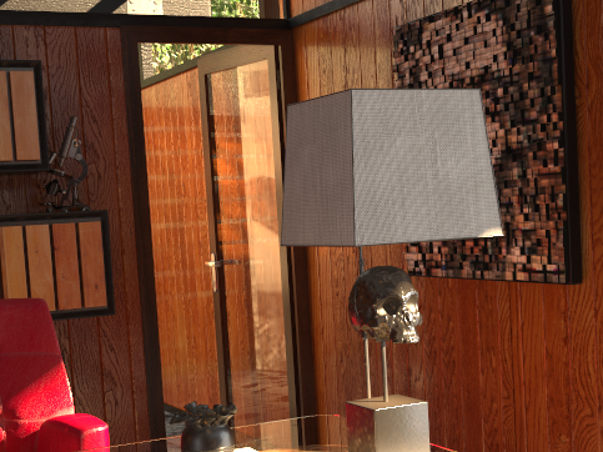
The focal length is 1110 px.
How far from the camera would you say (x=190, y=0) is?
182 inches

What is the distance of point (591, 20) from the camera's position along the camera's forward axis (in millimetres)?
3047

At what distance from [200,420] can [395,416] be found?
1.26 feet

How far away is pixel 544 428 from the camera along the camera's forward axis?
3.32m

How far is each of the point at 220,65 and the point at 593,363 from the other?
2.66 metres

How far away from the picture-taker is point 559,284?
3143 mm

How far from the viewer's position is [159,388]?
4505mm

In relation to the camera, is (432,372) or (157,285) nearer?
(432,372)

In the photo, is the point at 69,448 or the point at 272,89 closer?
the point at 69,448

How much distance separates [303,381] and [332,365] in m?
0.22

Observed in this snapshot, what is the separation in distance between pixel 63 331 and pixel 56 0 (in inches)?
50.3

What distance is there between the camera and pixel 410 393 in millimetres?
4054

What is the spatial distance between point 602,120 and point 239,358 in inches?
104

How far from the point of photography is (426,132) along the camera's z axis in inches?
79.0

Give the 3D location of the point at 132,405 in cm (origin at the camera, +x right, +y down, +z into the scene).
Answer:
(-68, 72, 447)

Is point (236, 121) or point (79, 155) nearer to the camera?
point (79, 155)

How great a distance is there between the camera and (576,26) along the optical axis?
311cm

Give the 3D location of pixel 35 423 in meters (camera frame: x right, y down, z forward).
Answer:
(-0.74, 0.55, 3.08)

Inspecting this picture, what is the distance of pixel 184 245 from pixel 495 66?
126 inches

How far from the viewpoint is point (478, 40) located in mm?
3447

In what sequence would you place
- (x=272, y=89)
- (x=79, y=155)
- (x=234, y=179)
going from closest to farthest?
(x=79, y=155) → (x=272, y=89) → (x=234, y=179)

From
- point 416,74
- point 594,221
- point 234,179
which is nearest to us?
point 594,221

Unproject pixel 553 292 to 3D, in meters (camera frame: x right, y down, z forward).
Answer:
(0.75, 0.20, 3.25)
